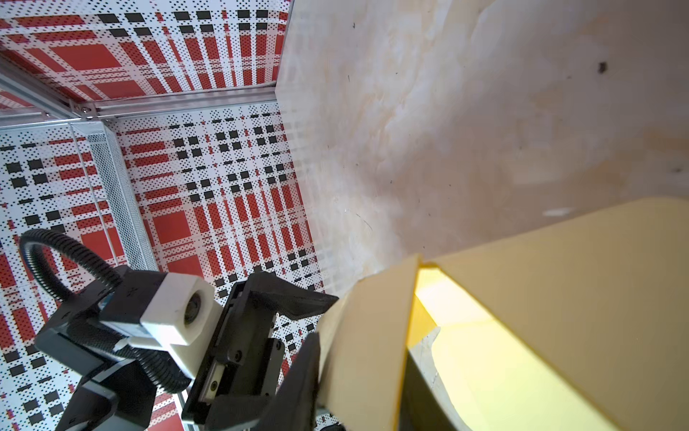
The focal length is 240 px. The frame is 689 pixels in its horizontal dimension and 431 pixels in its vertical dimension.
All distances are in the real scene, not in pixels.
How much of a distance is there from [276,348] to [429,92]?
0.249 m

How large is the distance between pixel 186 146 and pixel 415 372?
75.8 centimetres

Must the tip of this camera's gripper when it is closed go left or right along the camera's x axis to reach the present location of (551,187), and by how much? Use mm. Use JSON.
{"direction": "right", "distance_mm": 103}

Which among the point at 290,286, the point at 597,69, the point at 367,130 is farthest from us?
the point at 367,130

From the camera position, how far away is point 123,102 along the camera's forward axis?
56.8 cm

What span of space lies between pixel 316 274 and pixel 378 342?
0.727m

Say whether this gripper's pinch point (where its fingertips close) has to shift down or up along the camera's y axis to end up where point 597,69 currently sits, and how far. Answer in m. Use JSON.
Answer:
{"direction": "up", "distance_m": 0.104}

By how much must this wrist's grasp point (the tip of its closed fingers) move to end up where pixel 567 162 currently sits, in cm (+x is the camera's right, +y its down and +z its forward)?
(10.4, -7.1, 1.9)

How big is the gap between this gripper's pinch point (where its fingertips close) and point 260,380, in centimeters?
16.6

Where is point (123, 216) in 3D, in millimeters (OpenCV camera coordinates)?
(-530, 14, 566)

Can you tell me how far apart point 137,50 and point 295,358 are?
2.043 feet

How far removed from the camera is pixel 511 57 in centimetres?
12.4

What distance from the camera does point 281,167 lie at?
0.736 meters

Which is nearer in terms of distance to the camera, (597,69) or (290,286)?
(597,69)

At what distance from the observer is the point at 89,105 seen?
0.542 metres

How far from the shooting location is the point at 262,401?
0.167 metres

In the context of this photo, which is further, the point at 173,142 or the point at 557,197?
the point at 173,142

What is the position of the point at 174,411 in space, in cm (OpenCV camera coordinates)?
(-44.9, 48.1, 61.8)

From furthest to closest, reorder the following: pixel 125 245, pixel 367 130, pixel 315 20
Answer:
pixel 125 245, pixel 315 20, pixel 367 130

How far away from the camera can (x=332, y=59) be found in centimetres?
30.5

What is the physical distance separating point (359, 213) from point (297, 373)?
0.284 metres

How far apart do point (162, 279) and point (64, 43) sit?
1.690 ft

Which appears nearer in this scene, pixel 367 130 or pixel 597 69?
pixel 597 69

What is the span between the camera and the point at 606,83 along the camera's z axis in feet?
0.315

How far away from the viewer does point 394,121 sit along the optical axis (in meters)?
0.224

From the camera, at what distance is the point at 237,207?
0.687 metres

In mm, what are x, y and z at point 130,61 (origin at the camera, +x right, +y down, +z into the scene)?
(-427, -272, 470)
